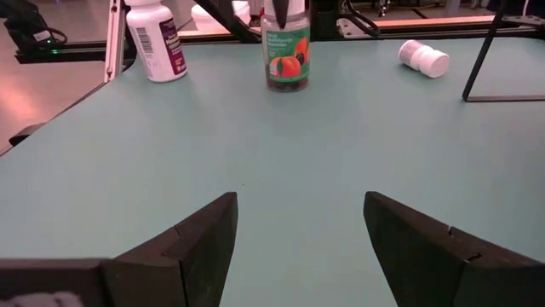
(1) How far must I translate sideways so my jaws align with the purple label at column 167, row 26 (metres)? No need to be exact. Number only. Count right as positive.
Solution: -0.17
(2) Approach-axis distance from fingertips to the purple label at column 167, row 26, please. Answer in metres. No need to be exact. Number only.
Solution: 0.34
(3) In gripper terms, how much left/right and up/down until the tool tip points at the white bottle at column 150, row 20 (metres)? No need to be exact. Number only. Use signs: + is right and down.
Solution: [-0.18, -0.10]
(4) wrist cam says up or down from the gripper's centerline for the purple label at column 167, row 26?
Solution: up
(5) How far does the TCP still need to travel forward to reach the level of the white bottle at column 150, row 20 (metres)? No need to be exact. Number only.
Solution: 0.33
